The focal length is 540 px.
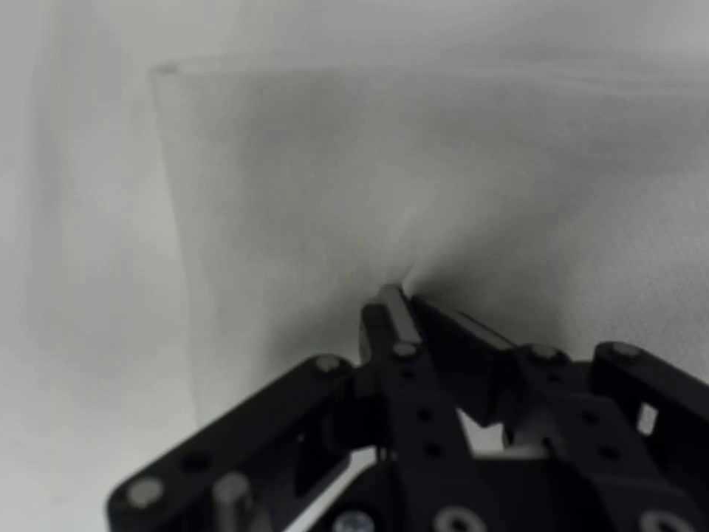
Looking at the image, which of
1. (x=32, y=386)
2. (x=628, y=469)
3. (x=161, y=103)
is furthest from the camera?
(x=32, y=386)

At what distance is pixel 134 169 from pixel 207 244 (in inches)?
1.57

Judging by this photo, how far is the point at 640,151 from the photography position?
15.2cm

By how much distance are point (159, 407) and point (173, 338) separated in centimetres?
3.7

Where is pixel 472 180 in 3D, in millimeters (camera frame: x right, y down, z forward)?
(33, -24, 159)

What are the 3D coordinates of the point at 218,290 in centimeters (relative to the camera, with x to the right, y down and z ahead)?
(-5.0, 0.9, 19.4)

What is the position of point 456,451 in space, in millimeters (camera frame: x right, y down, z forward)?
(17, 31, 92)

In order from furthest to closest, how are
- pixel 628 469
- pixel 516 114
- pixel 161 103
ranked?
pixel 161 103 → pixel 516 114 → pixel 628 469

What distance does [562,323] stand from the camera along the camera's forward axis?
168mm

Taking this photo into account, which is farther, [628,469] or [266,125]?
[266,125]

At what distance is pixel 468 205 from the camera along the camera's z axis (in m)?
0.161

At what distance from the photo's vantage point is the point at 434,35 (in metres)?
0.159

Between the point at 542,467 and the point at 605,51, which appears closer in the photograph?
the point at 542,467

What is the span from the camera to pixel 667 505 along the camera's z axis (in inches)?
3.20

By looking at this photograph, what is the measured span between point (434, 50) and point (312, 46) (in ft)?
0.121

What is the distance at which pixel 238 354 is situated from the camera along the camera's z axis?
199 mm

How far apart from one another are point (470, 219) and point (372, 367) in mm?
57

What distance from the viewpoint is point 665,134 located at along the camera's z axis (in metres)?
0.150

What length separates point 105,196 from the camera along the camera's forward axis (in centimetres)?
19.9

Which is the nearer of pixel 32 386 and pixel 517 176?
pixel 517 176

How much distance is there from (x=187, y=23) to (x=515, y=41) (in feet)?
0.332

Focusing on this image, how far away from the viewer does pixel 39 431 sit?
249mm

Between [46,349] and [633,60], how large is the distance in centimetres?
24.3
